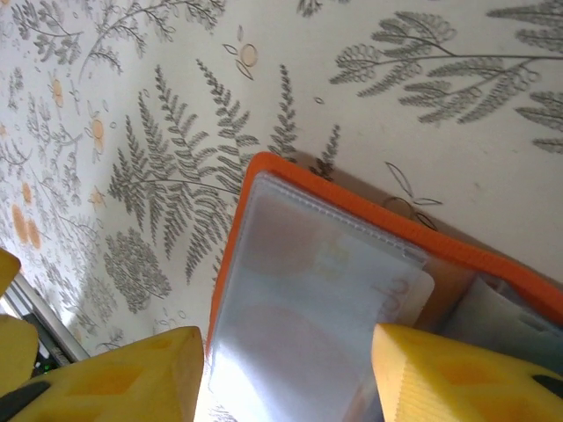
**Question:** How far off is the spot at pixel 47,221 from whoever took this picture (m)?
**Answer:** It's about 0.289 m away.

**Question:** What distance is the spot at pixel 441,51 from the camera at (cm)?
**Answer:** Approximately 8.2 cm.

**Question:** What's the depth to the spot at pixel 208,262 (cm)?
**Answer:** Maybe 15.7 cm.

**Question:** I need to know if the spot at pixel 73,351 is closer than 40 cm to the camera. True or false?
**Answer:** True

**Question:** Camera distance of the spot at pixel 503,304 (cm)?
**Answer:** Roughly 7.8 cm from the viewpoint.

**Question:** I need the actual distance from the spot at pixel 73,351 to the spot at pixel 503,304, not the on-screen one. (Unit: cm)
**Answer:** 35.0 cm or so.

